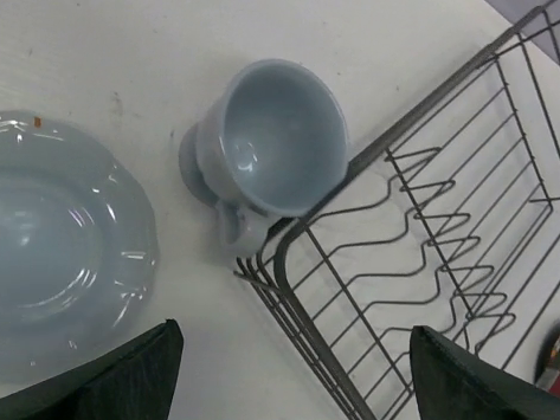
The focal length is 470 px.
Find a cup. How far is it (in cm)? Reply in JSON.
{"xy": [264, 155], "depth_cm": 31.7}
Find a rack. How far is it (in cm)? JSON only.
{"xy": [488, 215], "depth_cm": 51.3}
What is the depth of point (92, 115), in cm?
28.8
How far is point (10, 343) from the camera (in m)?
0.260
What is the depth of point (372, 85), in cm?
41.2
